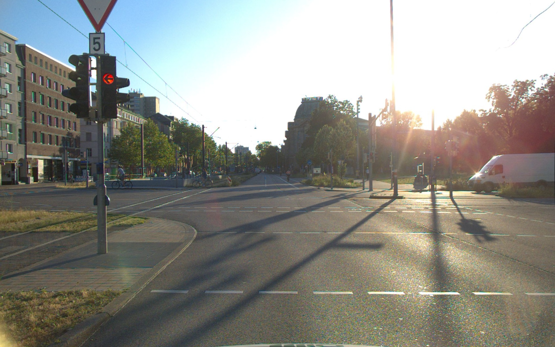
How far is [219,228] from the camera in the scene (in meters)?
12.6

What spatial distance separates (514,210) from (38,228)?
17249 mm

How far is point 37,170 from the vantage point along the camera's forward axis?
7661 cm

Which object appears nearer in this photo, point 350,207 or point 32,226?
point 32,226

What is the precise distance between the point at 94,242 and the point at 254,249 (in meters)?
3.58

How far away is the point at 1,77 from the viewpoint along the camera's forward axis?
6493 centimetres

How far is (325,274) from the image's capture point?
703 centimetres

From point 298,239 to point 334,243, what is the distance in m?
0.92

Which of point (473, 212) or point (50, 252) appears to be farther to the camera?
point (473, 212)

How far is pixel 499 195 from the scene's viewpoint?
27.5m

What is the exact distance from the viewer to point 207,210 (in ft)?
60.3

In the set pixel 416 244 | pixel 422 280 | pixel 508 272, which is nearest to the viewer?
pixel 422 280

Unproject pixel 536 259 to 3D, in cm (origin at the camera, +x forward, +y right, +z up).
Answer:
(844, 460, -153)

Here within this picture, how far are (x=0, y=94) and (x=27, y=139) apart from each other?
10.2 m

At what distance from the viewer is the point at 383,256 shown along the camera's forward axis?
8.50 meters

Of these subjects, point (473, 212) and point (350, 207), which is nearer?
point (473, 212)

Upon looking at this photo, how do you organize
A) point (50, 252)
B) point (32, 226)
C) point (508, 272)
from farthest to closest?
1. point (32, 226)
2. point (50, 252)
3. point (508, 272)

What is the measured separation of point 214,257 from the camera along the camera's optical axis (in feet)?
27.4

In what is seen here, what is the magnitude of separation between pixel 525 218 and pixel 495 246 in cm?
782

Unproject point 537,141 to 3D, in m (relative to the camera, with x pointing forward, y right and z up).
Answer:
(71.50, 39.19, 4.24)

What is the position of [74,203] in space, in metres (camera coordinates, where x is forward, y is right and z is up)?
(22.53, -10.03, -1.50)

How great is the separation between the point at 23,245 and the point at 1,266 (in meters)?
2.50

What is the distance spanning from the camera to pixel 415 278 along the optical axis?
6.64 metres
